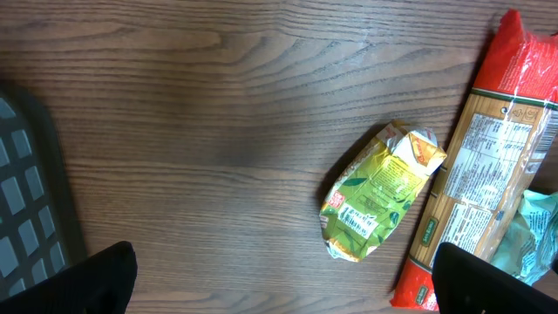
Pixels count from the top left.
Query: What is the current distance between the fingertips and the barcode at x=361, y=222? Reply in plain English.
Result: The distance from the fingertips to the barcode at x=361, y=222 is 0.185 m.
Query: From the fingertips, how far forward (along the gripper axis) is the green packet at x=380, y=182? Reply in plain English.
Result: To be level with the green packet at x=380, y=182, the gripper must still advance 0.139 m.
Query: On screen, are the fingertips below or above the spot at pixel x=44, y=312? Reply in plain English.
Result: The fingertips appear above the spot at pixel x=44, y=312 in the shot.
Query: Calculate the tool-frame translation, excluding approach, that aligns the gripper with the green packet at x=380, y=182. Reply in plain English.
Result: The sideways and vertical offset from the gripper's axis to the green packet at x=380, y=182 is 0.086 m right and 0.054 m down.
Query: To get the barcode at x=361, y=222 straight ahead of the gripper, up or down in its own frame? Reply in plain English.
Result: To aim directly at the barcode at x=361, y=222, the end effector must shift, in its own frame, down.
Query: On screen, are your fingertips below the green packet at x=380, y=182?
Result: Yes.
